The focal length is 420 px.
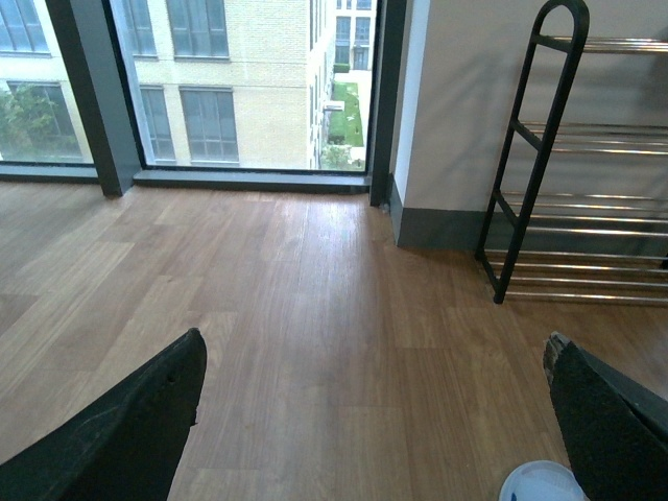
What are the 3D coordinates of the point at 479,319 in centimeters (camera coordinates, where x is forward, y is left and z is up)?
(84.4, -29.6, -12.8)

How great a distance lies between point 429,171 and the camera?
941mm

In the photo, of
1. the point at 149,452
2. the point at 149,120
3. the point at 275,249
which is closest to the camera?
the point at 149,452

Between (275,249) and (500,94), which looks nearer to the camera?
(500,94)

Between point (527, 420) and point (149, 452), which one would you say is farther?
point (527, 420)

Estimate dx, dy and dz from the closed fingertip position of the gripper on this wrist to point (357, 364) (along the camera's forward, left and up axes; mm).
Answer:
(641, -33, -171)

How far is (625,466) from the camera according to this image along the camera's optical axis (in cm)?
7.4

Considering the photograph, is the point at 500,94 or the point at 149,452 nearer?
the point at 149,452

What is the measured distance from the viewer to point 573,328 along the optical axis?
32.62 inches

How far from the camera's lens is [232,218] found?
1.181 meters

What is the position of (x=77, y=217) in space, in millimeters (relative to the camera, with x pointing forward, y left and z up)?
(1171, 724, 110)

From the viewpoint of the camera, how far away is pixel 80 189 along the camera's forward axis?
52.36 inches

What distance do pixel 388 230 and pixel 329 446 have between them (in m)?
0.651

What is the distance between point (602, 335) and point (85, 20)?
145.2 cm

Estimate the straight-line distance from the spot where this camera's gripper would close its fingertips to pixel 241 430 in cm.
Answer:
60.1

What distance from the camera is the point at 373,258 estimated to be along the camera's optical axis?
1026 millimetres

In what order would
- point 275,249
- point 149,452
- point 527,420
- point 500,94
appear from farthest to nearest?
1. point 275,249
2. point 500,94
3. point 527,420
4. point 149,452

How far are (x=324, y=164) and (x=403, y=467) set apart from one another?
3.434ft

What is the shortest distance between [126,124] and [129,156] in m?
0.097

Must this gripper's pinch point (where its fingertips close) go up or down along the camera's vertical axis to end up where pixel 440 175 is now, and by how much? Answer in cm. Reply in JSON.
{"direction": "up", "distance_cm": 20.4}

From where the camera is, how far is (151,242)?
1068 mm

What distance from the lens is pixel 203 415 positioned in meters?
0.651

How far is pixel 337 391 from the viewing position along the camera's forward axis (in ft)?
2.273

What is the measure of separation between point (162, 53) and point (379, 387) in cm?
117.4

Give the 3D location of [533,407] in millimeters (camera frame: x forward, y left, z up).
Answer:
(672, -325, -245)

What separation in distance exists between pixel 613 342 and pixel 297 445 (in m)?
0.629

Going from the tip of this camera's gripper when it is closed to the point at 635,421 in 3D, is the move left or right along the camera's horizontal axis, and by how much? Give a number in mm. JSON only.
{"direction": "right", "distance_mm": 43}
